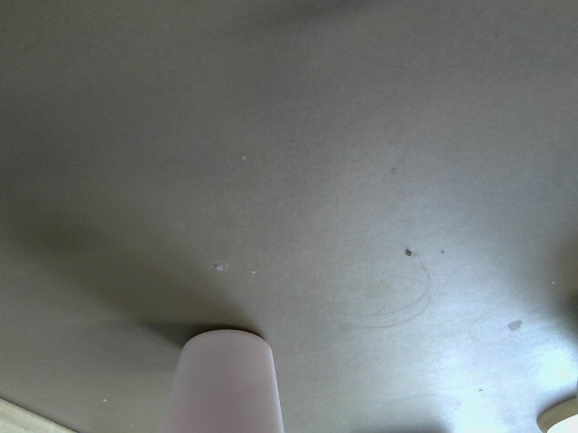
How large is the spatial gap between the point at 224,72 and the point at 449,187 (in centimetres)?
10.1

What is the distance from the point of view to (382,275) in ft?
0.715

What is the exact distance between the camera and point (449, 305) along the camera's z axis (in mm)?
242

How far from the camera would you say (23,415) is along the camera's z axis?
13.74 inches

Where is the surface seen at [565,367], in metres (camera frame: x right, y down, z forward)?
(0.206, 0.114, 0.311)

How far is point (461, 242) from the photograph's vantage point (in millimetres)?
199

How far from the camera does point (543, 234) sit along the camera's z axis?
0.196m

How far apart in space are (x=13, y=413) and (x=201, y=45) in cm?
36.4

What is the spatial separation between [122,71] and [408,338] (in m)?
0.229

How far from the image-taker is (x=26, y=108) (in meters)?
0.141

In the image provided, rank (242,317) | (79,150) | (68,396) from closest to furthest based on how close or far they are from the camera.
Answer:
(79,150)
(242,317)
(68,396)

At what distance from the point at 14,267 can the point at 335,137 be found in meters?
0.171

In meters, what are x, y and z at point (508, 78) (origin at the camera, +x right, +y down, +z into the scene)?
(0.072, -0.045, 0.137)

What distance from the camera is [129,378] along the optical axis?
1.013 feet

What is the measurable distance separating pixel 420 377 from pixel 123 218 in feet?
0.827

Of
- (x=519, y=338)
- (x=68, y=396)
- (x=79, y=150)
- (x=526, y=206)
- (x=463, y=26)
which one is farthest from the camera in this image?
(x=68, y=396)

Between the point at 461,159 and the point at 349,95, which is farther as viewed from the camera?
the point at 461,159

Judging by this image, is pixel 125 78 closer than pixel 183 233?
Yes

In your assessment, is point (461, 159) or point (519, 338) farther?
point (519, 338)

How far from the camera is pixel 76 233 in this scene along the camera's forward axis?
18.8 centimetres

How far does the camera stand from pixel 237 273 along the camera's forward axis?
21.4 cm

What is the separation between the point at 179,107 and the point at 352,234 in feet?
0.315

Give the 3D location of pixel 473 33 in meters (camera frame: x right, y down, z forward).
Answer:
(0.055, -0.055, 0.126)
